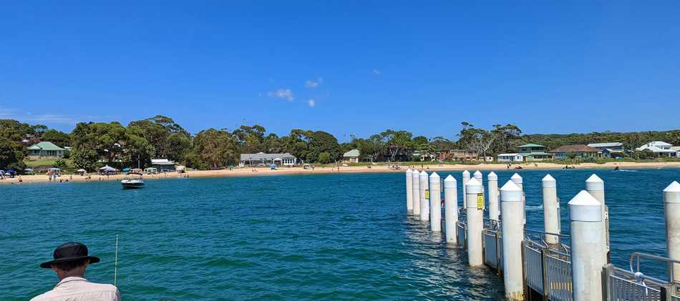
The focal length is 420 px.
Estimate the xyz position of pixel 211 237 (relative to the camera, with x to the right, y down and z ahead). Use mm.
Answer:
(-6527, 4400, 21266)

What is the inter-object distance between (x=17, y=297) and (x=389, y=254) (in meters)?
12.1

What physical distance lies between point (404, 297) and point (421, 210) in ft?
40.8

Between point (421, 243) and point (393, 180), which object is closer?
point (421, 243)

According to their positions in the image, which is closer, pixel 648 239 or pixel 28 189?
pixel 648 239

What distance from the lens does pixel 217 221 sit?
2662 centimetres

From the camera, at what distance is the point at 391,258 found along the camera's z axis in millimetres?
15695

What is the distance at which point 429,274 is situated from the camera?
13.4 m

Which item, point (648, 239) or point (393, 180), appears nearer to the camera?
point (648, 239)

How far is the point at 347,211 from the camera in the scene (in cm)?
3012

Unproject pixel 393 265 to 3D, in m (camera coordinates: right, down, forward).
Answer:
(1.87, 4.04, 14.66)

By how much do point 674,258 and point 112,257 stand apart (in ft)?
60.8

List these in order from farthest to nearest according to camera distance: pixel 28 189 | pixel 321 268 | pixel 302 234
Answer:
pixel 28 189 → pixel 302 234 → pixel 321 268

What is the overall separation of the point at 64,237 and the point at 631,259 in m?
25.2

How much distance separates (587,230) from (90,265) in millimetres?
16087

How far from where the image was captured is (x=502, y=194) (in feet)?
32.9

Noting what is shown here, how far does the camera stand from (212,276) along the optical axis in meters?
14.0

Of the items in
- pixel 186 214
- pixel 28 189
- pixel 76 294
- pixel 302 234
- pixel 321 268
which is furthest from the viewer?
pixel 28 189

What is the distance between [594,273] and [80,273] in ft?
24.6

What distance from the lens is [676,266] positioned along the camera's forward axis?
9.30 m

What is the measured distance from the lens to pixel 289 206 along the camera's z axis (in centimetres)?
3484

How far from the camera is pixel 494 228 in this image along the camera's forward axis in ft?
47.5

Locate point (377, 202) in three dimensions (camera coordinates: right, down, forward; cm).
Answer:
(322, 447, 3584)
